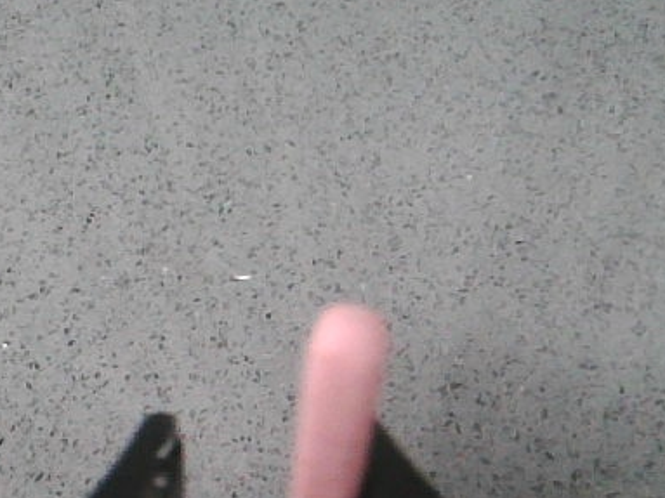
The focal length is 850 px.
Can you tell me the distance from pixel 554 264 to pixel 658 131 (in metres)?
0.073

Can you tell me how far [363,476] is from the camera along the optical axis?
92 mm

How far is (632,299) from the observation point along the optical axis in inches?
12.24

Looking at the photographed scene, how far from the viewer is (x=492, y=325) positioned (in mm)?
307

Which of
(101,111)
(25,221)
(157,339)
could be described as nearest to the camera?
(157,339)

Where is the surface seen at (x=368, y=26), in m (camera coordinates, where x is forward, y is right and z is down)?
(0.373, 0.016, -0.096)

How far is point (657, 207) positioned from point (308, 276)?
13.0 centimetres

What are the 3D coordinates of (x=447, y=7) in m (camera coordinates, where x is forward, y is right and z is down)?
(0.376, 0.049, -0.104)

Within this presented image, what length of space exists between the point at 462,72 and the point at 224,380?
162 mm

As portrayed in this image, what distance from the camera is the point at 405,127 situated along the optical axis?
1.142 feet

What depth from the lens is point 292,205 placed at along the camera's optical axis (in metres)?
0.333

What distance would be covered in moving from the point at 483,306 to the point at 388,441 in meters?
0.213

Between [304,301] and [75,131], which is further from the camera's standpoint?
[75,131]

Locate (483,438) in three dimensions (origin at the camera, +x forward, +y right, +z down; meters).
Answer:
(0.289, 0.049, 0.062)

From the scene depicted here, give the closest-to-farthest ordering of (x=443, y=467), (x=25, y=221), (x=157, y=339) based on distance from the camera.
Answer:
(x=443, y=467) → (x=157, y=339) → (x=25, y=221)

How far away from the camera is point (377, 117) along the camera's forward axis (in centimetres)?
35.1

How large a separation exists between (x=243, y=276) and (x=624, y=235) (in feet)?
0.456

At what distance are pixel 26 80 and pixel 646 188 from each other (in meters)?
0.257

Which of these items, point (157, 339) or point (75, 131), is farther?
point (75, 131)

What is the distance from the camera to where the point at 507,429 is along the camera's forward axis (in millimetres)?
290

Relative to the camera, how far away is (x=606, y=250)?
12.60 inches

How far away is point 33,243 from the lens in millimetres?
327

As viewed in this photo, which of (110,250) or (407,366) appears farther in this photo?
(110,250)
